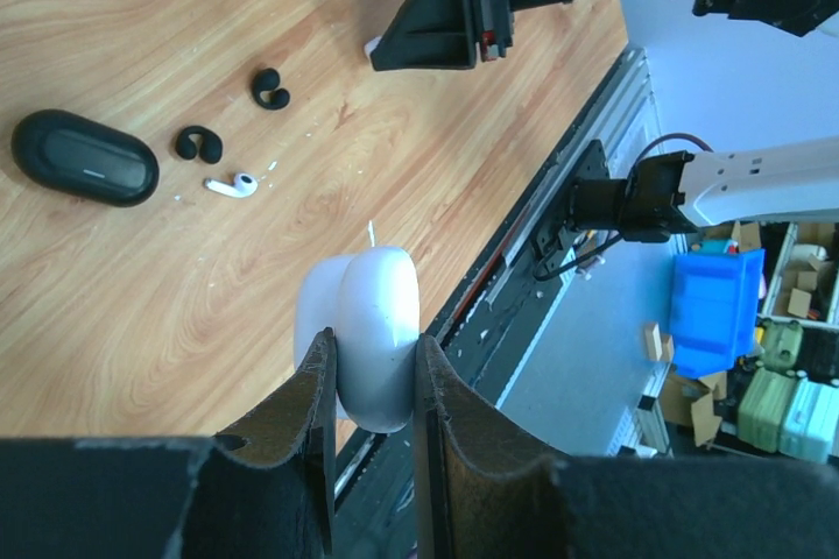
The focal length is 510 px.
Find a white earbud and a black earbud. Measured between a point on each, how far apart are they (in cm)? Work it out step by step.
White earbud: at (242, 189), depth ~ 32.1 cm
Black earbud: at (267, 78), depth ~ 32.2 cm
Difference across the image ~ 7.3 cm
Depth difference = 32.2 - 32.1 = 0.1 cm
Total distance = sqrt(difference across the image**2 + depth difference**2) = sqrt(7.3**2 + 0.1**2) = 7.3 cm
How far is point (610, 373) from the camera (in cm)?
79.1
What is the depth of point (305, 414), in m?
0.09
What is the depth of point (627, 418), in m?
0.87
